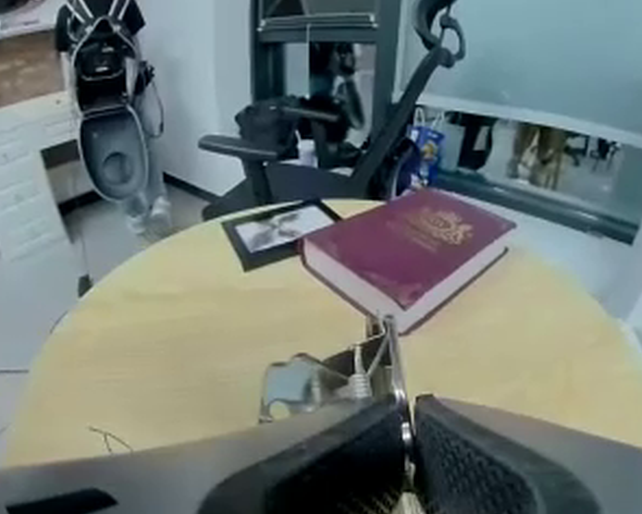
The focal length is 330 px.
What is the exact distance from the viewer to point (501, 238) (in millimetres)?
341

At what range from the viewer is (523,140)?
1.18 metres

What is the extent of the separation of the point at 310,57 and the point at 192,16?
724mm

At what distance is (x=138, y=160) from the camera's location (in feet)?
5.27

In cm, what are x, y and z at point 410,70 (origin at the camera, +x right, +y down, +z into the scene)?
(36.3, -83.9, 130.9)

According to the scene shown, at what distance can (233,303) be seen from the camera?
350mm

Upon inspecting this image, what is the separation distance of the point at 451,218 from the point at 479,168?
1212 mm

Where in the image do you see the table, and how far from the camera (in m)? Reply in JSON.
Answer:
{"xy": [142, 327], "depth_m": 0.327}

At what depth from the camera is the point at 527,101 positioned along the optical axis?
1.05 metres

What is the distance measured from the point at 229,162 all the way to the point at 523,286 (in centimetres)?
188.9

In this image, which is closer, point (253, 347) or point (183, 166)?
point (253, 347)

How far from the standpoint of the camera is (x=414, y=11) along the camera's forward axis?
2.170ft

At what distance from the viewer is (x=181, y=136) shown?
2.13 m

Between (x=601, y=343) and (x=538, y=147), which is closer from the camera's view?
(x=601, y=343)

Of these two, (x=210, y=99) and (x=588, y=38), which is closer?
(x=588, y=38)

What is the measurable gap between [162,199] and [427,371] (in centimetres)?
182.1

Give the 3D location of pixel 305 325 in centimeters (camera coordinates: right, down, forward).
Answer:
(-1.5, 6.5, 31.9)

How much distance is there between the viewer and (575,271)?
0.91m
